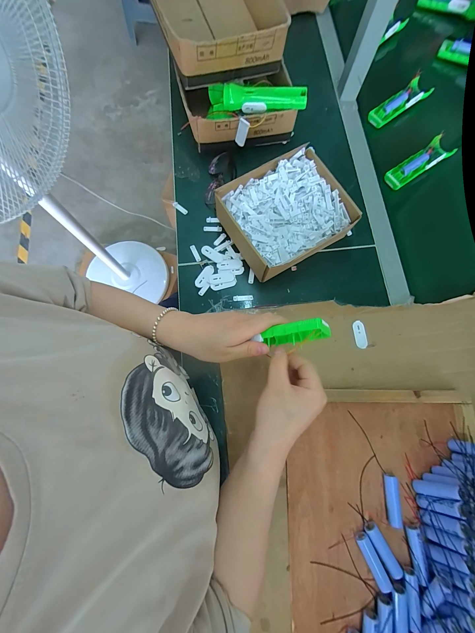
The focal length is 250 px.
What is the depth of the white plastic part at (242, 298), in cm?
48.3
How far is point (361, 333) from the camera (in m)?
0.453
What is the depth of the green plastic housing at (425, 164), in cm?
53.8
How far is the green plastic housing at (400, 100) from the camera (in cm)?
57.6
